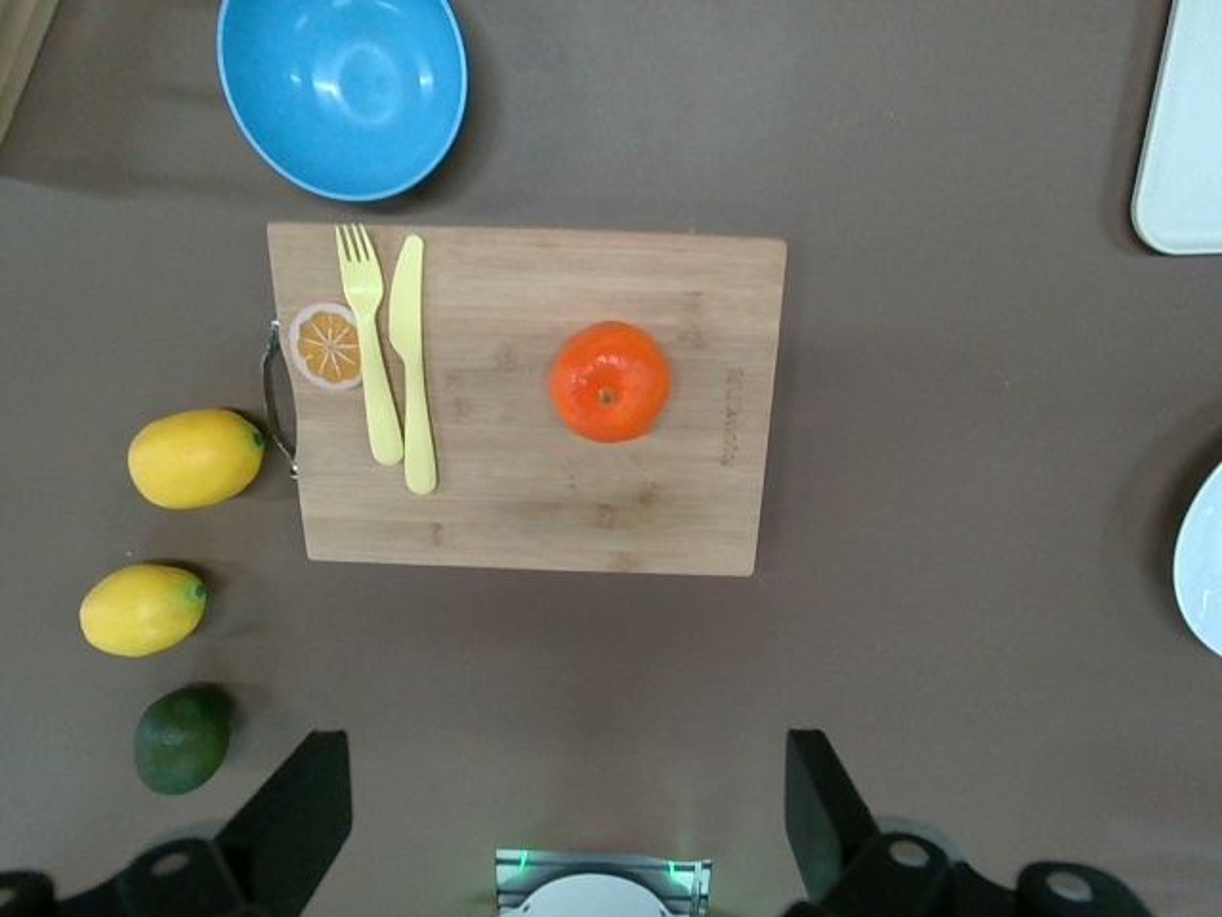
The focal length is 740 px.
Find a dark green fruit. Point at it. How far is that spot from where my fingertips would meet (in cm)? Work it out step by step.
Where the fingertips would meet: at (570, 746), depth: about 16.4 cm
Dark green fruit: at (184, 738), depth: about 55.8 cm
Forward = object depth - fingertip depth = 55.8 - 16.4 = 39.4 cm
Right of the fingertips: about -31.9 cm
Down from the fingertips: about 14.4 cm
Distance = sqrt(forward^2 + right^2 + down^2) = sqrt(39.4^2 + (-31.9)^2 + 14.4^2) = 52.7 cm
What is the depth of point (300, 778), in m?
0.129
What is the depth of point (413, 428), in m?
0.504
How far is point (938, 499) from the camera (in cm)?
53.6
